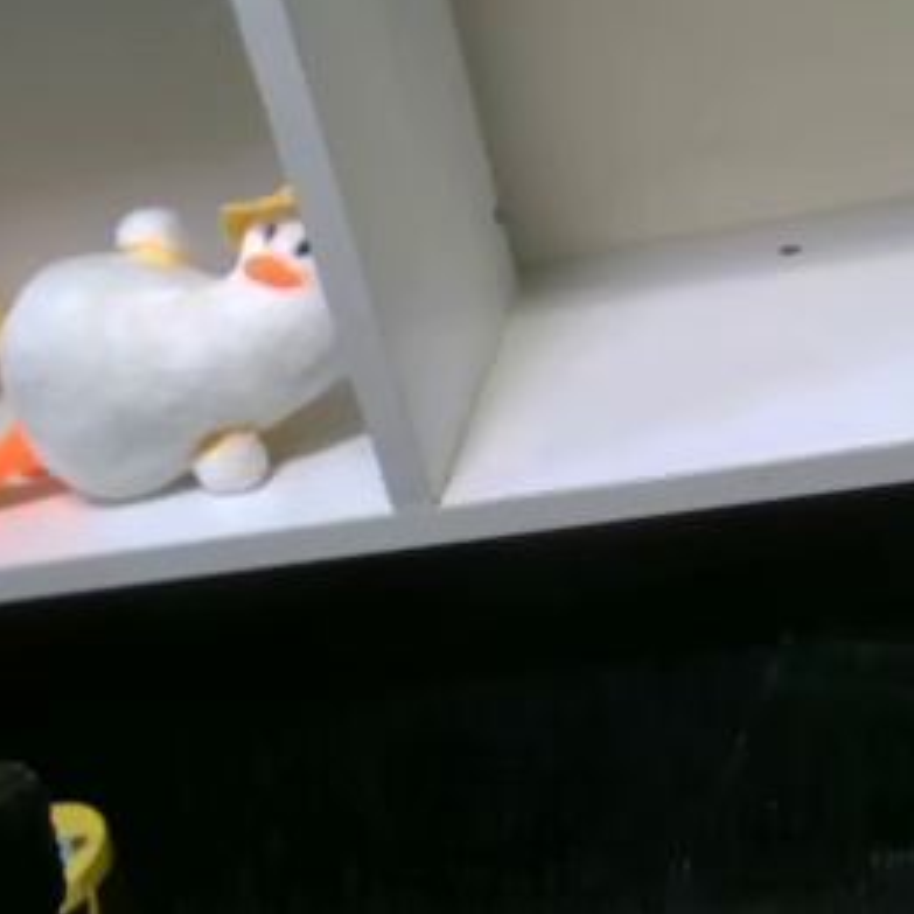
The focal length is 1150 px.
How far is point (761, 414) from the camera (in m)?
0.34
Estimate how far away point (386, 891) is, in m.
0.32
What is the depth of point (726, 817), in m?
0.32
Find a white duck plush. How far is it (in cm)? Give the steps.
Pixel: (162, 358)
Edge pixels: (83, 258), (117, 497)
Apparent span = sqrt((117 - 83)**2 + (497 - 258)**2) = 241 px
Actual span ~ 7.5 cm
Depth = focal length * actual span / apparent span = 1150 * 7.5 / 241 = 35.8 cm
